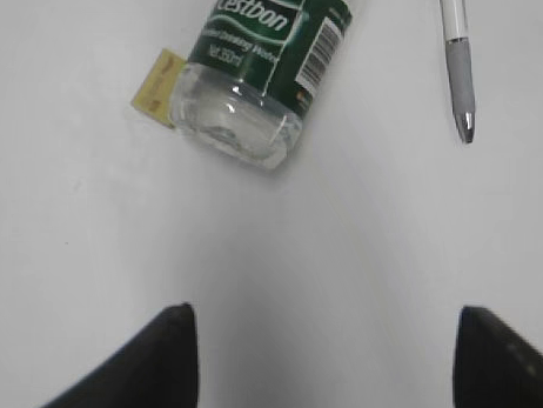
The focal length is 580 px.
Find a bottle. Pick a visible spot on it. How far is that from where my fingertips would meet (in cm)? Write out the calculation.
Where the fingertips would meet: at (324, 344), depth ~ 12.0 cm
Bottle: at (248, 84), depth ~ 23.9 cm
Forward = object depth - fingertip depth = 23.9 - 12.0 = 11.9 cm
Right of the fingertips ~ -2.9 cm
Down from the fingertips ~ -7.6 cm
Total distance = sqrt(forward**2 + right**2 + down**2) = sqrt(11.9**2 + (-2.9)**2 + (-7.6)**2) = 14.4 cm
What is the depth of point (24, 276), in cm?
27.7
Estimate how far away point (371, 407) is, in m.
0.305
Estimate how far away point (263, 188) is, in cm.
29.6
